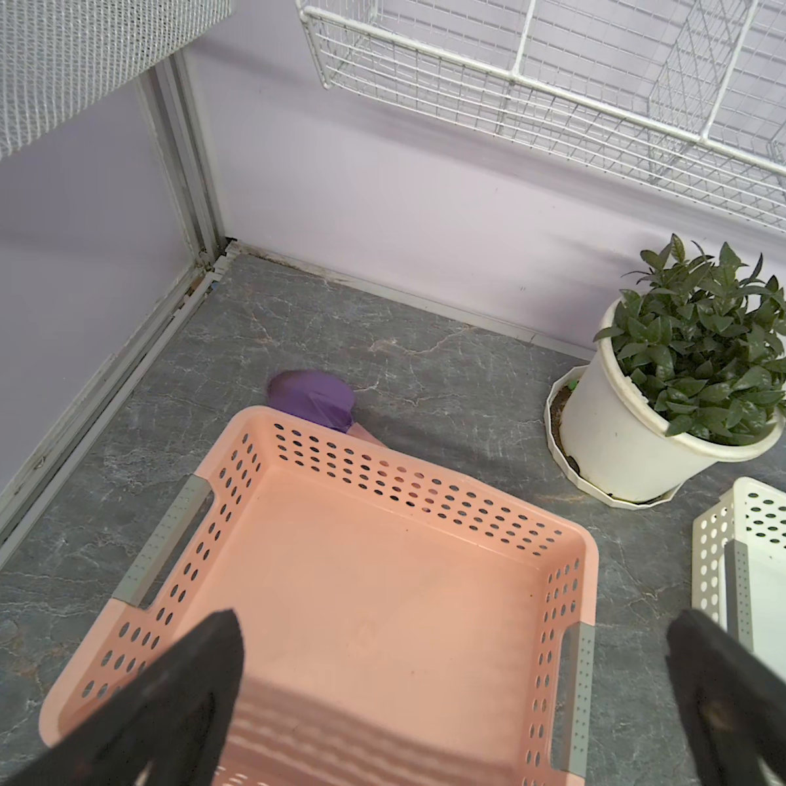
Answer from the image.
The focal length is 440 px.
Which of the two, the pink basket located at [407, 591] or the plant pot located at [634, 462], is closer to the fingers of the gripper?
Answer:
the pink basket
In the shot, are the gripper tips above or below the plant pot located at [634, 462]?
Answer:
below
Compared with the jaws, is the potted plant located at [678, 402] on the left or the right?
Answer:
right
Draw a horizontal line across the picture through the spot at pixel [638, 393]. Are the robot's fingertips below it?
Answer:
yes
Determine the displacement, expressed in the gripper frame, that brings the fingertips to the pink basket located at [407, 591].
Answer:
left: 32 mm; down: 224 mm; forward: 197 mm
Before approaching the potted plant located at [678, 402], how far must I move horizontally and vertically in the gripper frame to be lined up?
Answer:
right: 183 mm; down: 79 mm
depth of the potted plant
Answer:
about 347 mm
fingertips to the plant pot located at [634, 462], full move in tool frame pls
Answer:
right: 170 mm; down: 148 mm; forward: 263 mm
